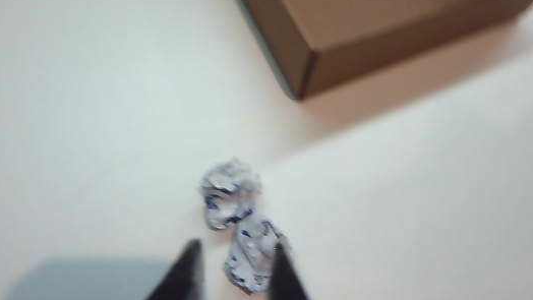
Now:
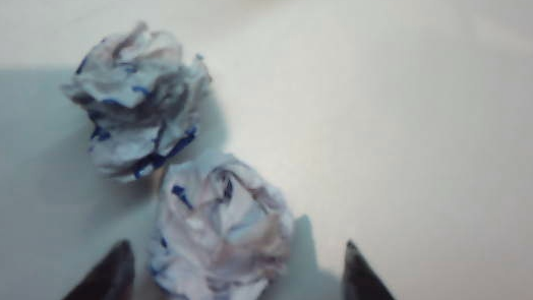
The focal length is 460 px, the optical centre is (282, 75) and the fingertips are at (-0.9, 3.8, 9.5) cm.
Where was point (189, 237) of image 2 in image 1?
[246, 254]
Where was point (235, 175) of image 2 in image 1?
[270, 225]
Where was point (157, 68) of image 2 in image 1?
[241, 176]
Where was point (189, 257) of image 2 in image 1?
[246, 264]
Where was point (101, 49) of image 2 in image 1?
[215, 167]
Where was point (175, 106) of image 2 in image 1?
[247, 195]
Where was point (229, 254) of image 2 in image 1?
[264, 262]
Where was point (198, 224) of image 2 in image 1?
[252, 246]
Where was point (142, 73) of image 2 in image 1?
[235, 178]
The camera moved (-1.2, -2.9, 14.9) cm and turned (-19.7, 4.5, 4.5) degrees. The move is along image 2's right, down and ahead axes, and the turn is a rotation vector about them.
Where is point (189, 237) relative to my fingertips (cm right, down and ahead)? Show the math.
Match in image 1: (246, 254)
Lens distortion: small
With the camera's turn undone = (246, 254) rotated by (19.7, -4.5, -4.5) degrees = (220, 92)
Parallax in y = 92 - 237 = -145 px
Pixels from centre = 92 - 75 = 17 px
Depth = (focal length * move down - pixels from centre * move ahead) / parallax = (460 * (-2.9) - 17 * 14.9) / (-145) = (-1334 - 253.3) / (-145) = -1587.3 / (-145) = 10.9 cm
Right of the camera = (x - centre x) * depth / focal length = (189 - 282) * 10.9 / 460 = -2.2 cm
Down from the camera = (y - centre y) * depth / focal length = (237 - 75) * 10.9 / 460 = 3.8 cm
From the fingertips = (right, down, depth) - fingertips = (-2.2, 3.8, 10.9) - (-0.9, 3.8, 9.5) = (-1.3, 0.0, 1.4) cm
Between the fingers? maybe
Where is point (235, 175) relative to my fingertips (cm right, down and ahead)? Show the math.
Match in image 1: (270, 225)
Lens distortion: small
With the camera's turn undone = (270, 225) rotated by (19.7, -4.5, -4.5) degrees = (240, 64)
Parallax in y = 64 - 175 = -111 px
Pixels from centre = 64 - 75 = -11 px
Depth = (focal length * move down - pixels from centre * move ahead) / parallax = (460 * (-2.9) - (-11) * 14.9) / (-111) = (-1334 - (-163.9)) / (-111) = -1170.1 / (-111) = 10.5 cm
Right of the camera = (x - centre x) * depth / focal length = (235 - 282) * 10.5 / 460 = -1.1 cm
Down from the camera = (y - centre y) * depth / focal length = (175 - 75) * 10.5 / 460 = 2.3 cm
From the fingertips = (right, down, depth) - fingertips = (-1.1, 2.3, 10.5) - (-0.9, 3.8, 9.5) = (-0.2, -1.5, 1.0) cm
Between the fingers? no
